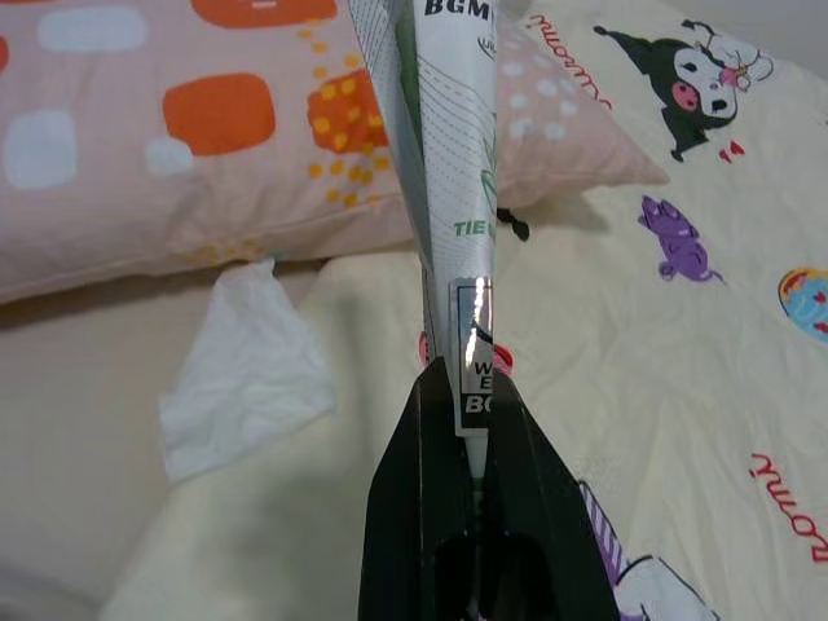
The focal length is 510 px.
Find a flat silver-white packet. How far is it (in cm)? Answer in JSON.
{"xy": [446, 144], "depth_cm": 7.5}
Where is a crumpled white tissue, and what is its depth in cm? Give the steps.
Location: (246, 374)
Edges: (159, 403), (310, 324)
Apparent size = √((310 - 159)² + (403 - 324)²) = 170 px
Actual size ≈ 9.5 cm
Depth = focal length × actual size / apparent size = 510 × 9.5 / 170 = 28.5 cm
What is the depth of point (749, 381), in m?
0.445
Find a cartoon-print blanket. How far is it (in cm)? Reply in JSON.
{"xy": [673, 259], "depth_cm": 49.3}
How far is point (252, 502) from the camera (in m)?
0.282
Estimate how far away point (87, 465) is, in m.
0.307
